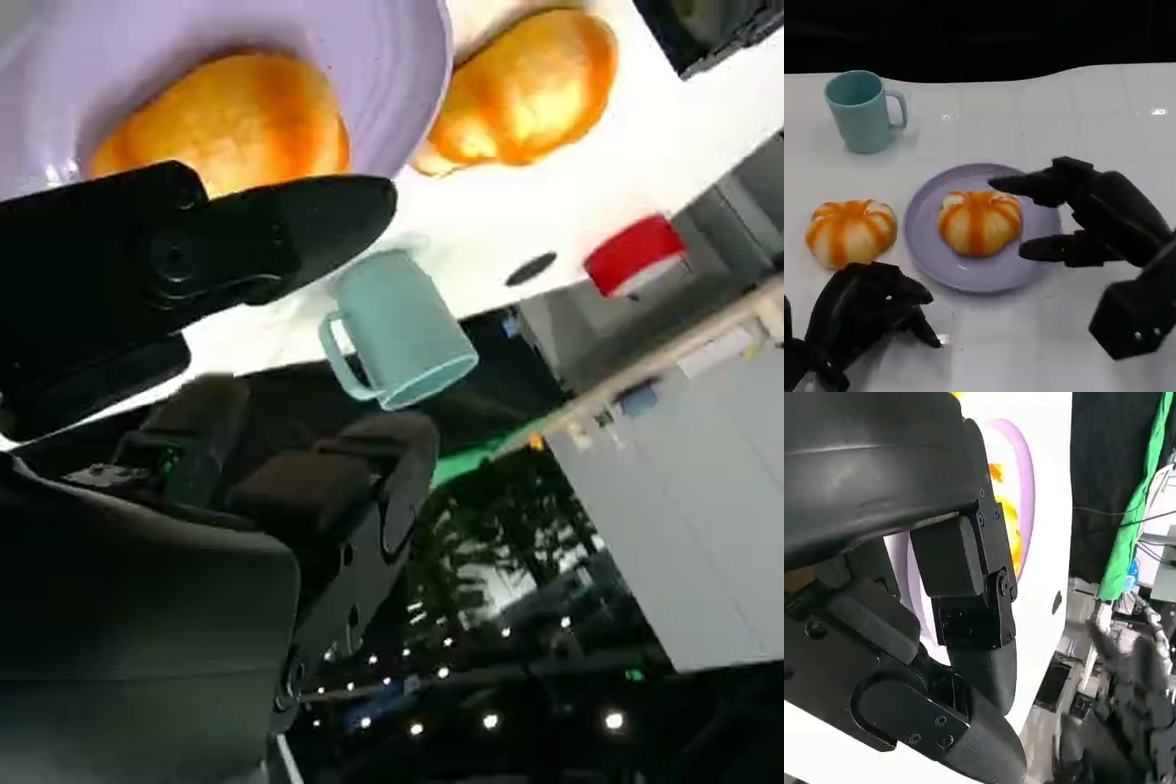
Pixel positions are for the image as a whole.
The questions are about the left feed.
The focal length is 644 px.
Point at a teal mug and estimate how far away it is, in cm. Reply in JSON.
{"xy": [397, 335], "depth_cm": 43.3}
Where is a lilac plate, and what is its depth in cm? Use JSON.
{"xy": [53, 99], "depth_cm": 21.4}
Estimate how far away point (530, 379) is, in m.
1.131
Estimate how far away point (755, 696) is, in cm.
341.3
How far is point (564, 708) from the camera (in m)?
3.893
